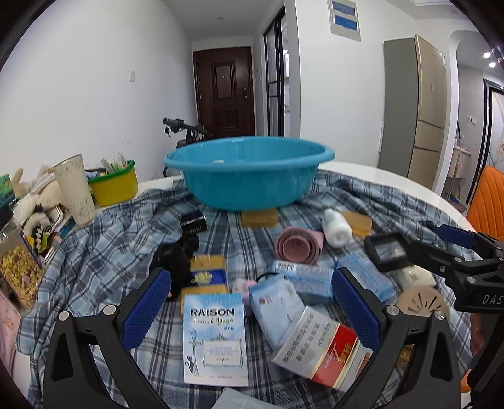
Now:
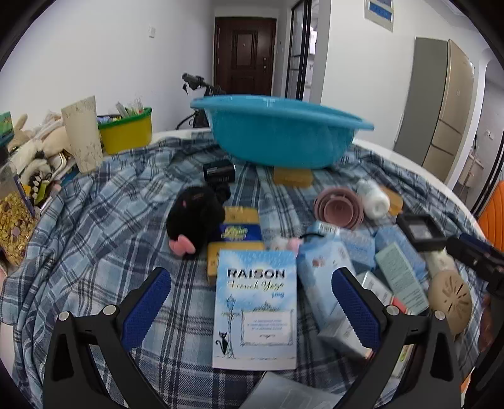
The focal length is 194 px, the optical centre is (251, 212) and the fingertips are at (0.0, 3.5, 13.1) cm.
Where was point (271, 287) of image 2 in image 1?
[223, 322]
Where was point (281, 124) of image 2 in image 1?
[243, 175]
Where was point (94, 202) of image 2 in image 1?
[91, 254]
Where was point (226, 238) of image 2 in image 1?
[196, 283]
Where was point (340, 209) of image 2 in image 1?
[300, 245]
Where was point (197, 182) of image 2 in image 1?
[175, 234]
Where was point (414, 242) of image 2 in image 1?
[378, 263]
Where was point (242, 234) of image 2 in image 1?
[208, 279]
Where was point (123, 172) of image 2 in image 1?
[113, 228]
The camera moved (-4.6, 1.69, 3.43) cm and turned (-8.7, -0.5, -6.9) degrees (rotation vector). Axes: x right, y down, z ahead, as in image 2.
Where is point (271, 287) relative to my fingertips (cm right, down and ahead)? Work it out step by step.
Match in image 1: (223, 322)
Lens distortion: too large to triangulate
Depth by eye ~ 12.4 cm
Right of the camera ~ 1.3 cm
Down from the camera ~ 5.1 cm
From the fingertips = (right, down, depth) - fingertips = (1.3, 5.1, 12.4) - (0.0, 3.5, 13.1) = (1.3, 1.6, -0.7) cm
Would closing now pinch that exact spot? maybe
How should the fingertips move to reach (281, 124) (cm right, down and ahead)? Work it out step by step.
Match in image 1: (243, 175)
Lens distortion: too large to triangulate
Depth by eye ~ 22.2 cm
Right of the camera ~ 3.6 cm
Down from the camera ~ -10.9 cm
From the fingertips = (right, down, depth) - fingertips = (3.6, -10.9, 22.2) - (0.0, 3.5, 13.1) = (3.6, -14.4, 9.1) cm
Would closing now pinch that exact spot? no
